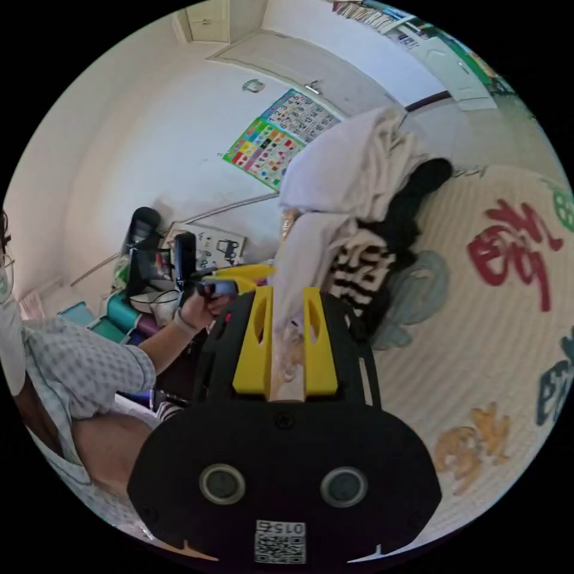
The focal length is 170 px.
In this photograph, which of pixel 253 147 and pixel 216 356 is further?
pixel 253 147

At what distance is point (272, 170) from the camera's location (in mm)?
1100

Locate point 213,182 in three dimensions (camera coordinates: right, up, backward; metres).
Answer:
(-0.575, 0.837, -1.069)

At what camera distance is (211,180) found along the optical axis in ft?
3.480

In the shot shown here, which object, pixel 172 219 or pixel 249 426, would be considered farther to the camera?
pixel 172 219

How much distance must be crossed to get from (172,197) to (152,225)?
0.927ft

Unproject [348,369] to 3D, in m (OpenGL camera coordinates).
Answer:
(0.025, -0.033, -0.064)

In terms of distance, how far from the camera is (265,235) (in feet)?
4.299

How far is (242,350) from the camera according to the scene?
71 mm

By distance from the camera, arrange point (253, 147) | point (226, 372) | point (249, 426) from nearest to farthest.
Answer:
point (249, 426), point (226, 372), point (253, 147)

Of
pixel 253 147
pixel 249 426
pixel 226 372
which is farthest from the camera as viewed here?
pixel 253 147

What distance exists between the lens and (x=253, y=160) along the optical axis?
3.440 feet

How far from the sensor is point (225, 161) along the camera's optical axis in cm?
101.9

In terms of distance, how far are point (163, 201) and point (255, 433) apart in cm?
161.0

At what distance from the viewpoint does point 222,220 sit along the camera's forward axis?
47.29 inches

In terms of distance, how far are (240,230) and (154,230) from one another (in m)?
0.689

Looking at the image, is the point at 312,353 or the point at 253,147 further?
the point at 253,147

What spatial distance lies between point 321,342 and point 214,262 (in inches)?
53.61

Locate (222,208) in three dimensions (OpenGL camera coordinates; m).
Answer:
(-0.514, 0.635, -1.162)

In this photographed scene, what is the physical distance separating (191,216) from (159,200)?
0.337 meters

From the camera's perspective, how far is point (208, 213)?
3.784 feet

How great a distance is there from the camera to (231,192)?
1.128 metres

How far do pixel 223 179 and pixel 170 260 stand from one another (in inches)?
29.16
